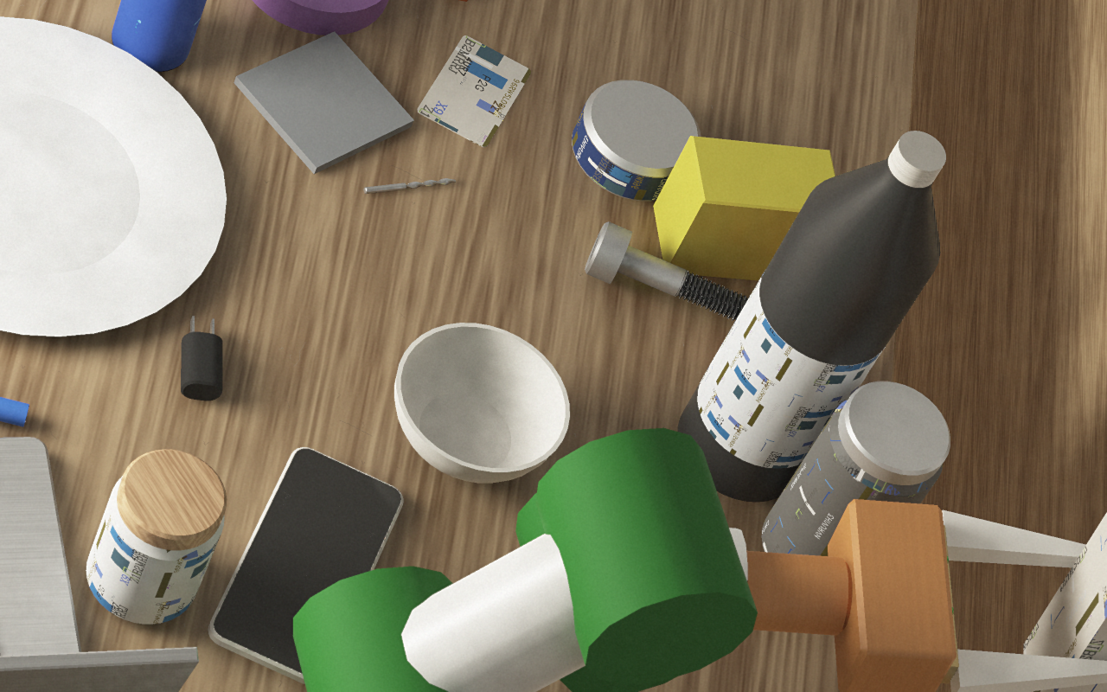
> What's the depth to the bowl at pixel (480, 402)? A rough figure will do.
It's 211 centimeters away.
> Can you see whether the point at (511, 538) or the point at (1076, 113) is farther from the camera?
That would be the point at (1076, 113).
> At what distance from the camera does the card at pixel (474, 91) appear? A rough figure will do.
Roughly 227 centimeters.
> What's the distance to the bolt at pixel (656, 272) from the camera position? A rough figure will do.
Maybe 219 centimeters.
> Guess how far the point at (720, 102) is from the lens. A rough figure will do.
It's roughly 234 centimeters from the lens.
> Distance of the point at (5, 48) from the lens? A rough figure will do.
Roughly 216 centimeters.
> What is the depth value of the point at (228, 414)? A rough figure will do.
Somewhere near 205 centimeters.
